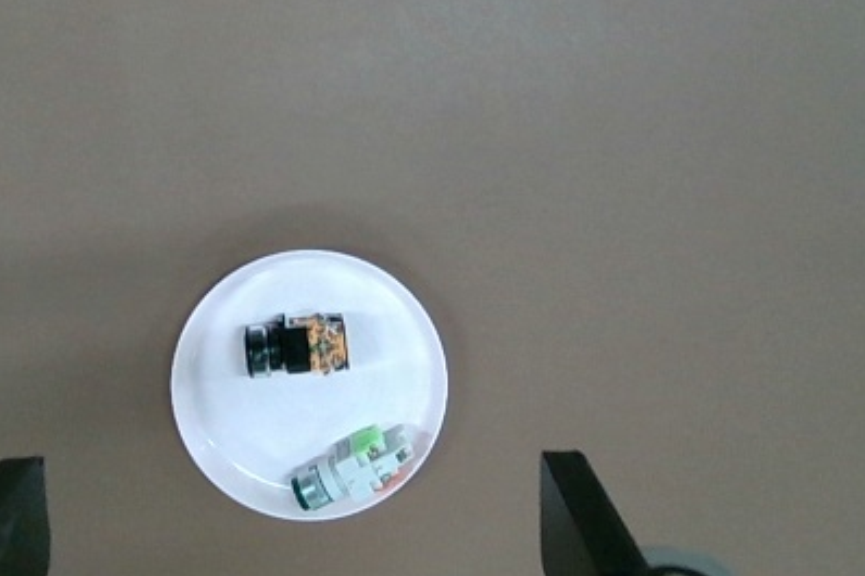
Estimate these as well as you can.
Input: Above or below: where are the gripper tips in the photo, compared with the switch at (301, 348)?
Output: below
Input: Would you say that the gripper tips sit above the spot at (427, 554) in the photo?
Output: yes
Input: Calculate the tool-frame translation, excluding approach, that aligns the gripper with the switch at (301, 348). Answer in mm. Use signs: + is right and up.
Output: -16, -104
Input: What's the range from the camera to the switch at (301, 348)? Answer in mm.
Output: 546
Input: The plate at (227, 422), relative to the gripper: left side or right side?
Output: left
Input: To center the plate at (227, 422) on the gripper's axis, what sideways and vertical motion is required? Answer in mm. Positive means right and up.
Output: -68, -164
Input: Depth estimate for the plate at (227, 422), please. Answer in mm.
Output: 575
